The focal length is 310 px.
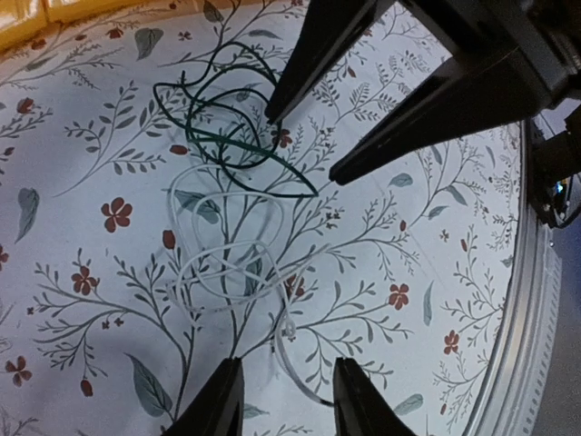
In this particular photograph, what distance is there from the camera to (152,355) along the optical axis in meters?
0.12

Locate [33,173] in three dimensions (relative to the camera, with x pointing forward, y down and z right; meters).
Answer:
(0.122, -0.021, -0.131)

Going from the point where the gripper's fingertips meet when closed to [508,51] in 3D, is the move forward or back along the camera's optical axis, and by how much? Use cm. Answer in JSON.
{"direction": "back", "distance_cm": 3.3}

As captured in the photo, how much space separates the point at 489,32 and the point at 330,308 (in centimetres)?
14.6

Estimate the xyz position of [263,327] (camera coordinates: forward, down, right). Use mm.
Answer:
(146, 56, -12)

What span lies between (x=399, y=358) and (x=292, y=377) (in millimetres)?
72

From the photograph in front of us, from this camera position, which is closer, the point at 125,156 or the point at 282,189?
the point at 125,156

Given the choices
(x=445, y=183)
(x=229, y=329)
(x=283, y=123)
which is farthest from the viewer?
(x=445, y=183)

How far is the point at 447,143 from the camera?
0.26 meters

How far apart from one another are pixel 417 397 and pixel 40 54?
0.33 m

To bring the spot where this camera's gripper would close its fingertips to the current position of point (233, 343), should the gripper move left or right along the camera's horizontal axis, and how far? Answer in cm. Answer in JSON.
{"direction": "left", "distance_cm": 2.6}

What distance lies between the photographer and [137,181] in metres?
0.14

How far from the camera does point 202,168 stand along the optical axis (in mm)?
159

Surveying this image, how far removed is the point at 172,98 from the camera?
16.5cm

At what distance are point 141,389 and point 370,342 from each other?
4.94 inches

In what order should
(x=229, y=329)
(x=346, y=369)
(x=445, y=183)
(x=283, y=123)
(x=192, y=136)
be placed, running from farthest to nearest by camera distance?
(x=445, y=183)
(x=283, y=123)
(x=192, y=136)
(x=229, y=329)
(x=346, y=369)

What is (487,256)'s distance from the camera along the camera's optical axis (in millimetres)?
233

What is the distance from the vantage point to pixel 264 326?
146 millimetres

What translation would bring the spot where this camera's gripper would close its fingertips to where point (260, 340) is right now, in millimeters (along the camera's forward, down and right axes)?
(50, 10, -13)

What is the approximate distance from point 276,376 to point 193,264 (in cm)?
6.9

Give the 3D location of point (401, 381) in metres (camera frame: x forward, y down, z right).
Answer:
(0.165, 0.104, 0.071)

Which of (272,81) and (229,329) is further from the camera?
(272,81)

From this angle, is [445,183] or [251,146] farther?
[445,183]

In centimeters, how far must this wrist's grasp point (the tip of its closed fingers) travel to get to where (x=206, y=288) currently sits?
6.3

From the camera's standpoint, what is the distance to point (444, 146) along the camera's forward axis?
0.25 meters

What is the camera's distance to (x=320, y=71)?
97 mm

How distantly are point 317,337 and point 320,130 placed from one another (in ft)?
0.42
